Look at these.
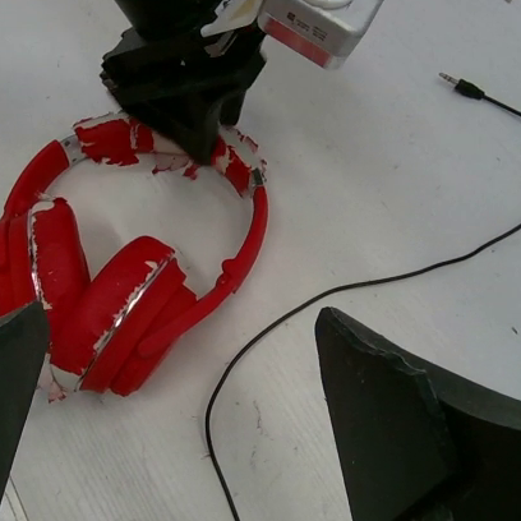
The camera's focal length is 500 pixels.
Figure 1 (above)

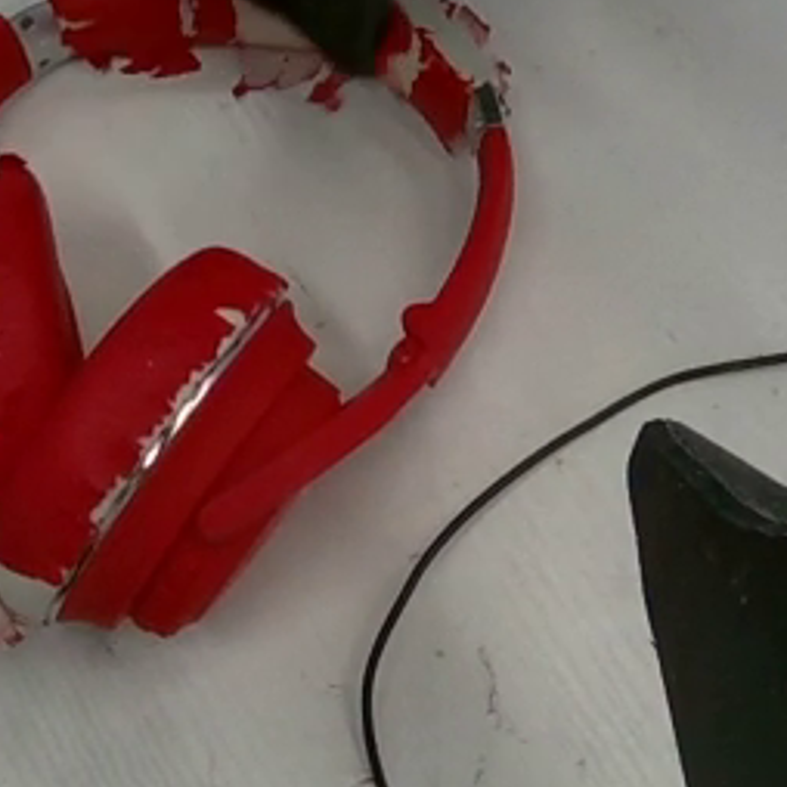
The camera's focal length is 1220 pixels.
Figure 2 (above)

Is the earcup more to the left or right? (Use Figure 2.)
left
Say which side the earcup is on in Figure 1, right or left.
left
